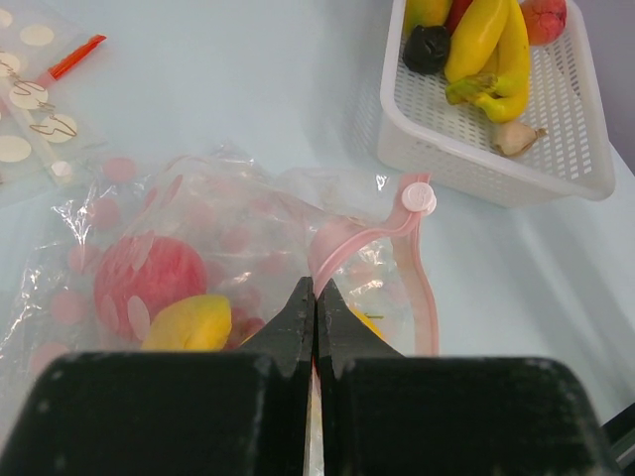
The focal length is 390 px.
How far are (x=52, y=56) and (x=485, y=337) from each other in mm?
490

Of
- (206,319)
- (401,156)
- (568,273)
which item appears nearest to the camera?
(206,319)

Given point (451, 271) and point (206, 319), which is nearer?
point (206, 319)

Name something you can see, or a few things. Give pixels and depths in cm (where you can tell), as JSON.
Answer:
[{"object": "bag", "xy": [228, 222], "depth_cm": 34.9}, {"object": "pink zipper", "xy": [423, 278]}, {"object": "basket", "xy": [496, 184], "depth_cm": 40.4}]

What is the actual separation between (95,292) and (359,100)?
1.104 feet

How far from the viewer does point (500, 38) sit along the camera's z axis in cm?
48.6

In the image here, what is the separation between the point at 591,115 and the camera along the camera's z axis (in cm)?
42.5

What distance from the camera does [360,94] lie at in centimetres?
46.7

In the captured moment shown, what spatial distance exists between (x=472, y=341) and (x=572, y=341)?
12.5 cm

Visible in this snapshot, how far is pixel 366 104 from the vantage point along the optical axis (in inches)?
18.24

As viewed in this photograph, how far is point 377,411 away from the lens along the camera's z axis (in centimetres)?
3.4

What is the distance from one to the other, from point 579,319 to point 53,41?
60.5cm

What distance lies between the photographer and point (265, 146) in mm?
399

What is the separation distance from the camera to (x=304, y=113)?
1.415 ft

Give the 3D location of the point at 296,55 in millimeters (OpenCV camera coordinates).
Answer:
(-27, -207, 464)

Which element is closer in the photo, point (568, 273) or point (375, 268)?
point (375, 268)

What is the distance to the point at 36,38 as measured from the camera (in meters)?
0.371

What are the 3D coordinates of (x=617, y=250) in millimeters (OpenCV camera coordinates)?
(370, 24, 487)
